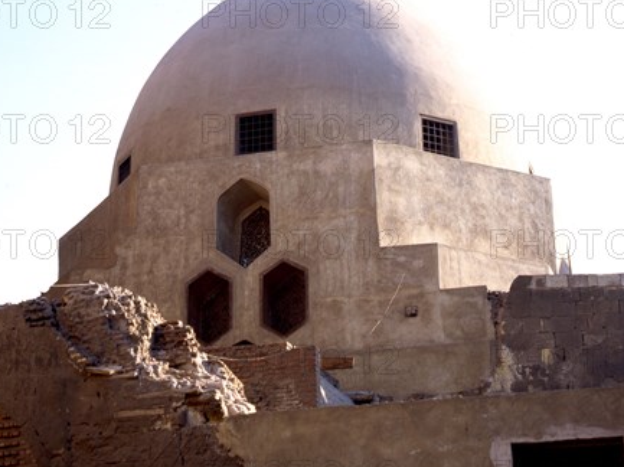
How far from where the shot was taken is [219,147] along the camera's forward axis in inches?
818

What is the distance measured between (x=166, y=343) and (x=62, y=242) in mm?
8523

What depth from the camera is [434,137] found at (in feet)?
68.5

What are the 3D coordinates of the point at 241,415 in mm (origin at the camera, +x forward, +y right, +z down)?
(12242, -575, 1484)

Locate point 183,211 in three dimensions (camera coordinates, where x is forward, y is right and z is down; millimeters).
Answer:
(20351, -1740, -303)

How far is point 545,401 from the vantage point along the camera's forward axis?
467 inches

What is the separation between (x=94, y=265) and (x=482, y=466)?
1013 centimetres

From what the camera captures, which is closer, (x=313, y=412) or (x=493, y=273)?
(x=313, y=412)

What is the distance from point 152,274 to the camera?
2017cm

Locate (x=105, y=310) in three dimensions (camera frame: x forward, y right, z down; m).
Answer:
(13.34, -1.83, 0.68)

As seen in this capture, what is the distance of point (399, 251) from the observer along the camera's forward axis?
63.5 feet

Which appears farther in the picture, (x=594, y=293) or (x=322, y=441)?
(x=594, y=293)

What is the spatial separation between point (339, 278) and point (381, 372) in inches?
59.8

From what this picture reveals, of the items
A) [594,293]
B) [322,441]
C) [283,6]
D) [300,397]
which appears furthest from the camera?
[283,6]

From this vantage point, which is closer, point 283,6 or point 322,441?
point 322,441

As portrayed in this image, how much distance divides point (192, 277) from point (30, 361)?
7.08m

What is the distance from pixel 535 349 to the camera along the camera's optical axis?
18074 millimetres

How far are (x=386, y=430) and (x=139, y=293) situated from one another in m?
8.76

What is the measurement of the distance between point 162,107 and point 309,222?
10.7ft

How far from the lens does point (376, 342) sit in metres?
18.8

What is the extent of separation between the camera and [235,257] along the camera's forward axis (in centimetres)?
2065

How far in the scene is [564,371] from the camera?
58.4ft

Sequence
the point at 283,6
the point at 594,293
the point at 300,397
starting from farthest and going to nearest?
the point at 283,6, the point at 594,293, the point at 300,397
